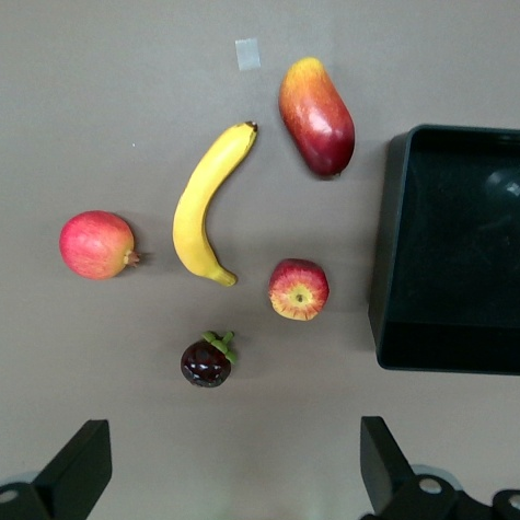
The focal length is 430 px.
> If I crop a thin strip at a time from the right side, which of the fruit group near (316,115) or the banana stays in the picture longer?
The banana
> Holding the gripper still, which way must the fruit group be shifted, left or right as the camera sees it, to end up at the gripper?
Left
